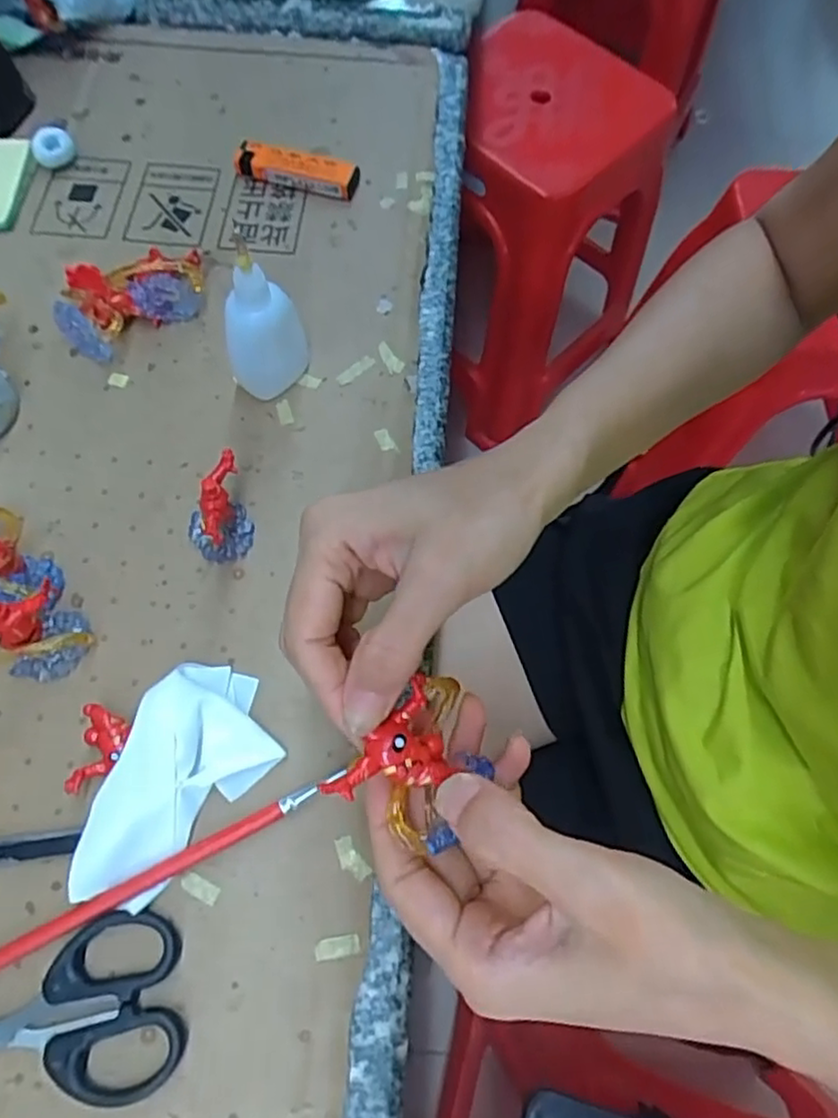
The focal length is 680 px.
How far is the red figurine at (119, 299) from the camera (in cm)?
39.5
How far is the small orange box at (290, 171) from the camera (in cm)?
44.3
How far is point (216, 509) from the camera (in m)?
0.318
